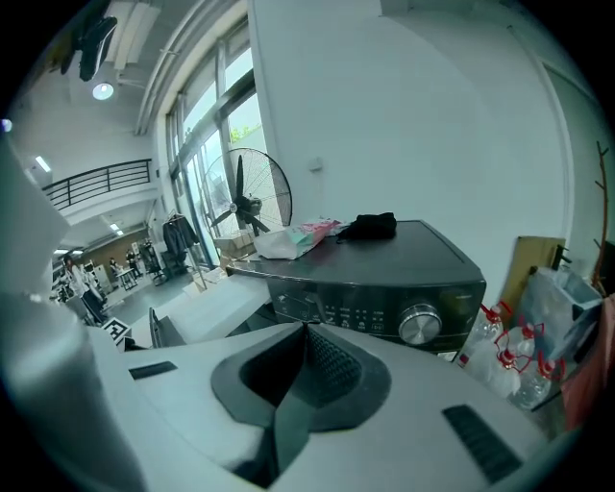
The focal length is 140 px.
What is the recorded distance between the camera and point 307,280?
257mm

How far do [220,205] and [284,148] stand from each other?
65.48 inches

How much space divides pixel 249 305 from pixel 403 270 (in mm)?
306

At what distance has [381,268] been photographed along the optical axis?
0.779ft

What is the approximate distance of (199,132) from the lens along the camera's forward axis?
173.7cm

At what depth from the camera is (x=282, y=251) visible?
0.369 meters

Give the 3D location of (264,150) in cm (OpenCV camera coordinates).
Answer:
(-48.7, -114.7, 145.3)

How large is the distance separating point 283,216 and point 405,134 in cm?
88.7

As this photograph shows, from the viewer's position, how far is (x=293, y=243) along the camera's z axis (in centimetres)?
35.0

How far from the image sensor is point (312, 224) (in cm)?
45.1

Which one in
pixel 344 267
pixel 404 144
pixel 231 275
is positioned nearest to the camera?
pixel 344 267

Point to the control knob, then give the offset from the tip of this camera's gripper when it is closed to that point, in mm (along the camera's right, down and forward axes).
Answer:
[419, 325], offset (163, 52, 52)

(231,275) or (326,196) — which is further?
(326,196)

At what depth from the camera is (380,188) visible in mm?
794

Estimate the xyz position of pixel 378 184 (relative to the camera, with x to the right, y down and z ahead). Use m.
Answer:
(0.433, -0.394, 0.791)

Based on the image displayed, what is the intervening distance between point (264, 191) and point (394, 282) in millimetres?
994

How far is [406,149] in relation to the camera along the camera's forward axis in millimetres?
634

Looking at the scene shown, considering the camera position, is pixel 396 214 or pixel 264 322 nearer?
pixel 264 322
